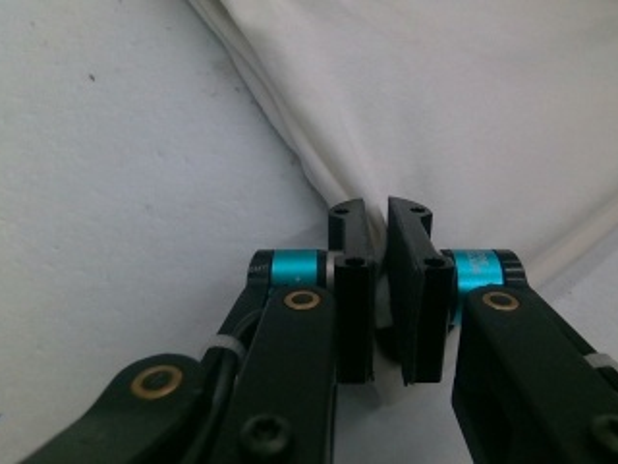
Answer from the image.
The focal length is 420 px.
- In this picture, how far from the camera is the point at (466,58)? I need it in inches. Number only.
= 6.0
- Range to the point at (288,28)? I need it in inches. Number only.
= 5.4
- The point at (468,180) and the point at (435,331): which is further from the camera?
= point at (468,180)
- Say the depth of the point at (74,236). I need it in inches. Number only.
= 4.1
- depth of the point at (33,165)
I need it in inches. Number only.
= 4.4
